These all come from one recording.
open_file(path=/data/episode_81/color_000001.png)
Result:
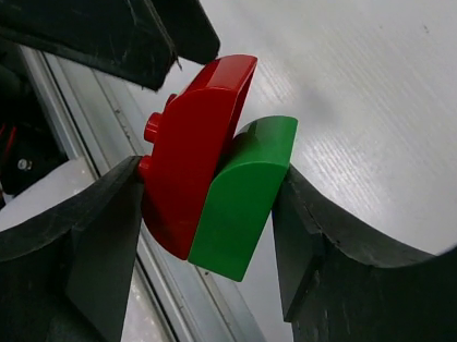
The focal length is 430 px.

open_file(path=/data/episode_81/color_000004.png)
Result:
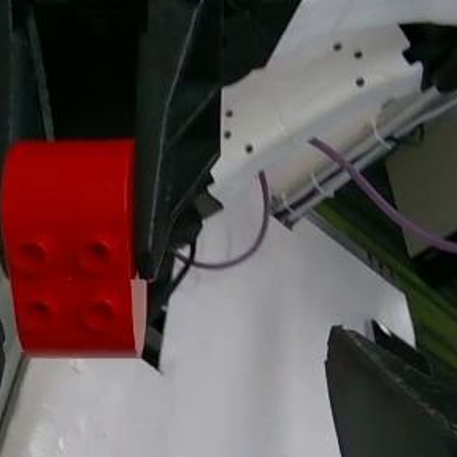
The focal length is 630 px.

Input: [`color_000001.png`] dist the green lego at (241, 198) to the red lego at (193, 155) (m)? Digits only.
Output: 0.019
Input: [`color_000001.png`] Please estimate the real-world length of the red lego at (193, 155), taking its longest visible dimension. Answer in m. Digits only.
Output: 0.059
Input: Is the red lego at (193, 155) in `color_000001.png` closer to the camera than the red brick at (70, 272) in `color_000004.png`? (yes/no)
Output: Yes.
